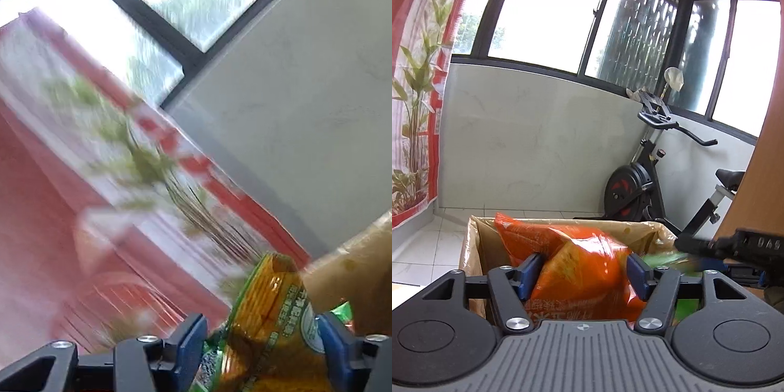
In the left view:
The photo places the green snack bag seen at column 277, row 350 at a depth of 0.12 m.
Of the pair the spot at column 223, row 122 and the spot at column 120, row 8, the one farther out is the spot at column 120, row 8.
Depth-wise, of the spot at column 70, row 17 and the spot at column 12, row 109, the nearer is the spot at column 12, row 109.
